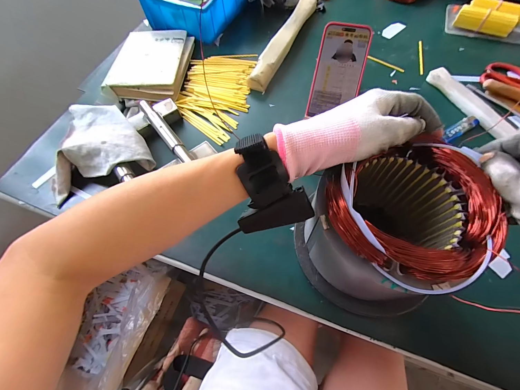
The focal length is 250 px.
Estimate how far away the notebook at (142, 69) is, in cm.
55.2
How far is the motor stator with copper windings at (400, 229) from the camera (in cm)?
27.4
